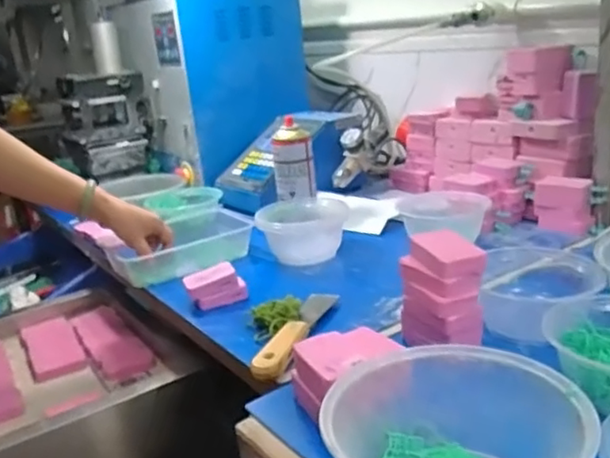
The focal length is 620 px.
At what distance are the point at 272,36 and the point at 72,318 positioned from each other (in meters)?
0.649

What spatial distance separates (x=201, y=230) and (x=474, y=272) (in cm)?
58.5

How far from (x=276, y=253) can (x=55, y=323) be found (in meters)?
0.422

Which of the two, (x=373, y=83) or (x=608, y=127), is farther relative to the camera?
(x=373, y=83)

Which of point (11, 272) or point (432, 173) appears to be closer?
point (432, 173)

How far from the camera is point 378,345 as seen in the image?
556mm

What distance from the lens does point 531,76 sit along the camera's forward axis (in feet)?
3.060

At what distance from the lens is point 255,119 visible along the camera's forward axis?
4.124 feet

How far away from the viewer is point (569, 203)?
88.0 centimetres

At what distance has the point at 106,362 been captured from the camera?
909 mm

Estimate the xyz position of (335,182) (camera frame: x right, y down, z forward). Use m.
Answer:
(0.055, -0.083, 1.122)

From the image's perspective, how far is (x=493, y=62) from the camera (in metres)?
1.107

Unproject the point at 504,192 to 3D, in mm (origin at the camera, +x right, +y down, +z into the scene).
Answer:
(302, -56, 946)

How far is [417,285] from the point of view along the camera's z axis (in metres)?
0.592

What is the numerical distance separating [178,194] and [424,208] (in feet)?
1.432

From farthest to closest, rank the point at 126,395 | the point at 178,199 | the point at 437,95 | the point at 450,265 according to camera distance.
1. the point at 437,95
2. the point at 178,199
3. the point at 126,395
4. the point at 450,265

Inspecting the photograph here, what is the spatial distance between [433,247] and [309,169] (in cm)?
45.9

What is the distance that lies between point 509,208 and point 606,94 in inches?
8.06

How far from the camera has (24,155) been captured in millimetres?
843

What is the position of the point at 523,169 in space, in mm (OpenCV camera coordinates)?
(328, -89, 937)

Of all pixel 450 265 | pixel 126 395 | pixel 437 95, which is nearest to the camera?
pixel 450 265

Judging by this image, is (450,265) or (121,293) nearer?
(450,265)

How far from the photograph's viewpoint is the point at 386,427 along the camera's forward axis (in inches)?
18.85
